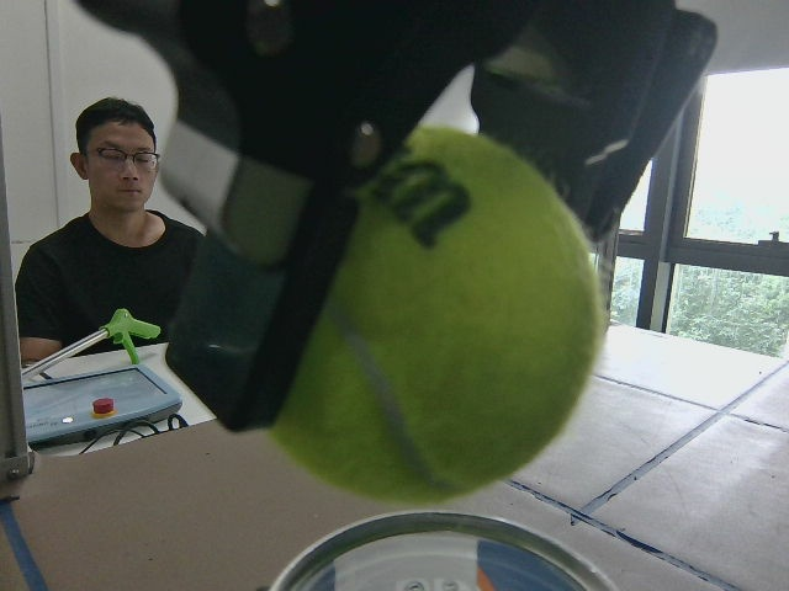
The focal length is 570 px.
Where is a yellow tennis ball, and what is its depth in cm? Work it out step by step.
Location: (448, 360)
Opposite edges: (394, 501), (519, 158)
Span in pixels = √((519 − 394)² + (501 − 158)²) = 365 px
Real span ≈ 8.5 cm
Distance from the camera = focal length × real span / span in pixels = 570 × 8.5 / 365 = 13.3 cm
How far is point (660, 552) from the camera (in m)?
0.484
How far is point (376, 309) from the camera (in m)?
0.120
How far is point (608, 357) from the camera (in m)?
1.059
